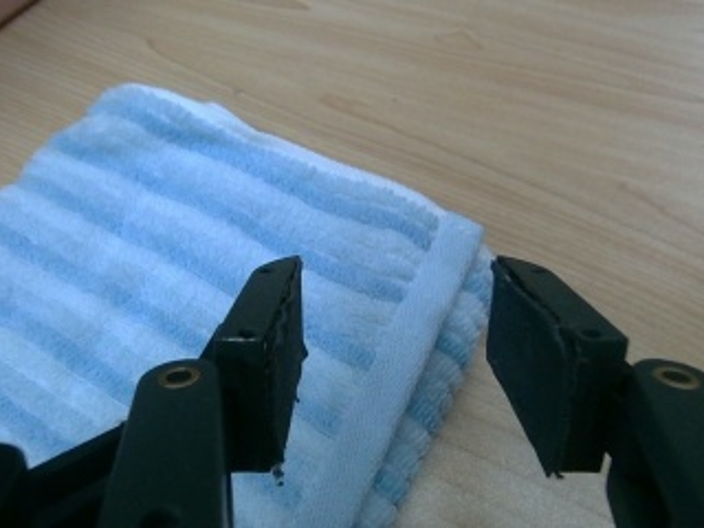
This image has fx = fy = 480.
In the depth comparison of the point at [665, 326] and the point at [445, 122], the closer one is the point at [665, 326].
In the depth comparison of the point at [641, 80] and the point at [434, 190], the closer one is the point at [434, 190].
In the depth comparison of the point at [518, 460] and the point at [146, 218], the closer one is the point at [518, 460].
